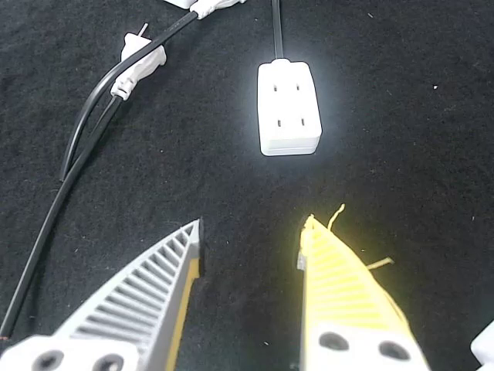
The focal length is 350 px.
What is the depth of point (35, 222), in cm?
17.5
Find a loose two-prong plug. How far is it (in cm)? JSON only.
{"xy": [139, 63], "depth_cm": 19.5}
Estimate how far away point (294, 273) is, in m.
0.165
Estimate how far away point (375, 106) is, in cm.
20.4
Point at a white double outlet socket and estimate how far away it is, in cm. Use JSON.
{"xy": [290, 109], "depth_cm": 17.6}
